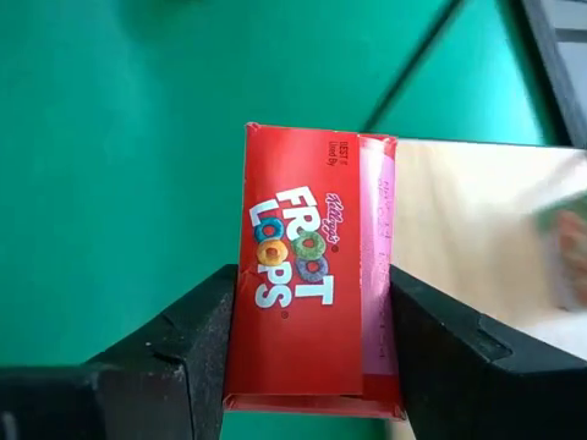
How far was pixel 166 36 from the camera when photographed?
330 millimetres

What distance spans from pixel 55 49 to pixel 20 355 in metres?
0.23

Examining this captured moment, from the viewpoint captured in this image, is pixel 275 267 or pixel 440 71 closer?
pixel 275 267

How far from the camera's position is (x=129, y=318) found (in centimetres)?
25.9

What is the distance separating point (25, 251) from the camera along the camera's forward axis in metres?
0.26

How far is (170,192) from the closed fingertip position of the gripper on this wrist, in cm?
20.9

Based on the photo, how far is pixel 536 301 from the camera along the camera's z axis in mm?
278

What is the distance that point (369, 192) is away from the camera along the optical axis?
98 millimetres

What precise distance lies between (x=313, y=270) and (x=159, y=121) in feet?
0.84

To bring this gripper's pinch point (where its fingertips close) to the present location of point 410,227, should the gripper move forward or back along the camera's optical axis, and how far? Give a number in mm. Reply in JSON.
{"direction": "forward", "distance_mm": 165}

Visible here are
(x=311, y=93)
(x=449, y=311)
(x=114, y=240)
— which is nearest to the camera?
(x=449, y=311)

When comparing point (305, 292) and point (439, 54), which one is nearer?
point (305, 292)

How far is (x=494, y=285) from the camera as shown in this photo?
27.5cm

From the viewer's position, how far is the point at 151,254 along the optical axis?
27.4 cm

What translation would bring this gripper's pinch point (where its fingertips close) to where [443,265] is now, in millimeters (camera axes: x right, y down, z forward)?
(94, 12, 162)

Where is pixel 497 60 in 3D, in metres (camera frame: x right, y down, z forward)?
(0.201, -0.158, 0.400)

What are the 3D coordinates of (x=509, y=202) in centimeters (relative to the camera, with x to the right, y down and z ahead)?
(15.8, -1.3, 29.7)

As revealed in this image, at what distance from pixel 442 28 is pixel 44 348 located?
435mm

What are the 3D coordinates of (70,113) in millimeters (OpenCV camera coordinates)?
(-168, -80, 293)

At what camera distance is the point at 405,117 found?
0.35m

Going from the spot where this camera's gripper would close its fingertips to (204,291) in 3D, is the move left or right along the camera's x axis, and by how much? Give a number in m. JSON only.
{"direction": "left", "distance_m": 0.026}

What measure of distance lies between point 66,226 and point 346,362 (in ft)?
0.81

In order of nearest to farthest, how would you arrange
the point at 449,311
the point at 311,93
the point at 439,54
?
the point at 449,311, the point at 311,93, the point at 439,54

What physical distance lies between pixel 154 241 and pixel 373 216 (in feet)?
0.71

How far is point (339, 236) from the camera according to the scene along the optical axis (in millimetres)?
94

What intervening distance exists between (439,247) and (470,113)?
164 mm
